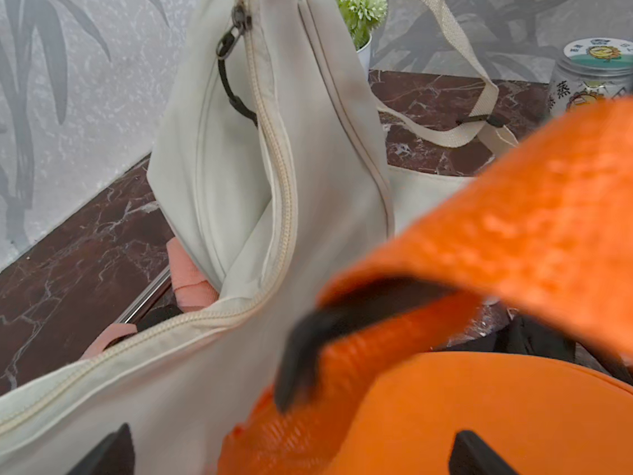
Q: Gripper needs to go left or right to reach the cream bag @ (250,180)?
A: left
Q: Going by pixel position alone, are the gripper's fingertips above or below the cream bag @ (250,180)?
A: below
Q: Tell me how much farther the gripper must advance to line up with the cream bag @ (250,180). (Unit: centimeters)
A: 12.3 cm
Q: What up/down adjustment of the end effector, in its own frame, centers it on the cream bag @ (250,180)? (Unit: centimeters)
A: up 2.4 cm
